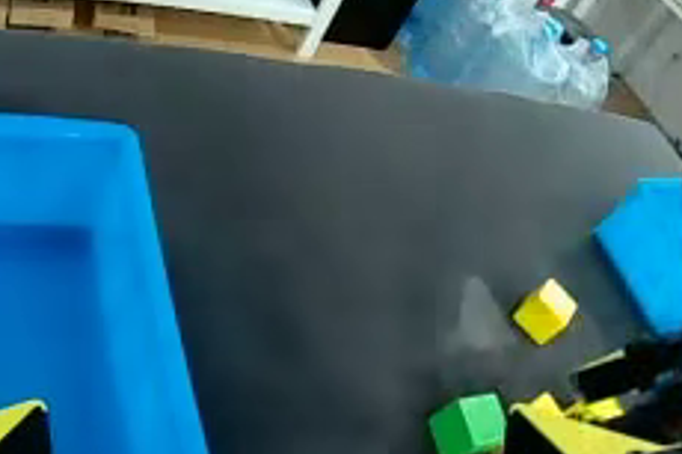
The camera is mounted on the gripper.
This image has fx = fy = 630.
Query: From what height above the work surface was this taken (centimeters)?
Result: 27.3 centimeters
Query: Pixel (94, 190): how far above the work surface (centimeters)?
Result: 3.3 centimeters
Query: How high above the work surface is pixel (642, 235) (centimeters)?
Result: 4.9 centimeters
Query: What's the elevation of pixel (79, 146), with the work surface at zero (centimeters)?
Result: 6.3 centimeters
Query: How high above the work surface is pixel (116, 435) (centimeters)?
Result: 0.0 centimeters
